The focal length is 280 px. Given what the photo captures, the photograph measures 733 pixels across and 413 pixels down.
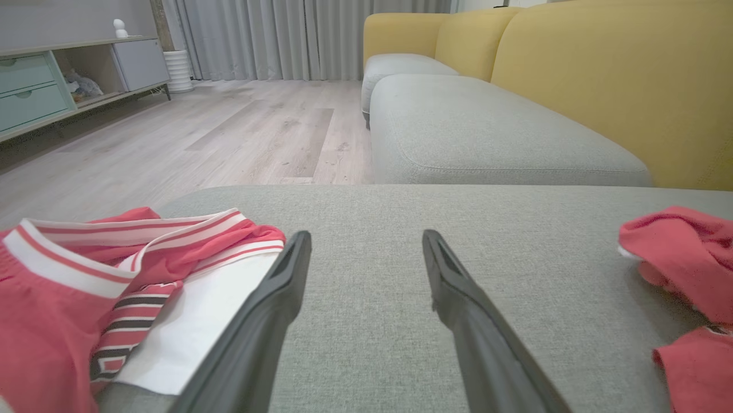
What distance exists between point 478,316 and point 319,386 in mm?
136

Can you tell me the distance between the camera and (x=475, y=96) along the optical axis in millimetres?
926

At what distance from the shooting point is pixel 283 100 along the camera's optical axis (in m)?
2.455

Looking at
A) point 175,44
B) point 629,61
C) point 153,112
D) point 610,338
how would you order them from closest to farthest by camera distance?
point 610,338 < point 629,61 < point 153,112 < point 175,44

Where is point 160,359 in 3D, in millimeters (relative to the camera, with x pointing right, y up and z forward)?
(-135, -92, 177)

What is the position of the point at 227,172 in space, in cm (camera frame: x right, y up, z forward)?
(-63.3, 21.2, 126.3)

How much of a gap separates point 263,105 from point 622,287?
2.545m

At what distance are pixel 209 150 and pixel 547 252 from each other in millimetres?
1633

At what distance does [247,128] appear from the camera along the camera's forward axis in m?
1.784

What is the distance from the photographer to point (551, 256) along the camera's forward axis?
0.836ft

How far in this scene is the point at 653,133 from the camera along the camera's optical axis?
1.988 feet

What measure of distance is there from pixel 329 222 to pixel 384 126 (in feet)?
2.035

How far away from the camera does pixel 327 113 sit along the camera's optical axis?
208.6 cm

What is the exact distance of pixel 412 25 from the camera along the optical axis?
240.1 centimetres

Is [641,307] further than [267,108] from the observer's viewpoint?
No

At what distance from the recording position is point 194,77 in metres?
3.306

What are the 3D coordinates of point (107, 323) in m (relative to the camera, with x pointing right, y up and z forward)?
(-0.164, -0.066, 0.169)

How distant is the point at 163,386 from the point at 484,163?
56.2 centimetres

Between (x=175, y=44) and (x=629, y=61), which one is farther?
(x=175, y=44)

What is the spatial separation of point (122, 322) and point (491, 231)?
1.029 ft

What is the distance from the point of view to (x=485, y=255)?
0.843ft

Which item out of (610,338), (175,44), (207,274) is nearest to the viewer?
(610,338)

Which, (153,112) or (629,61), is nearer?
(629,61)
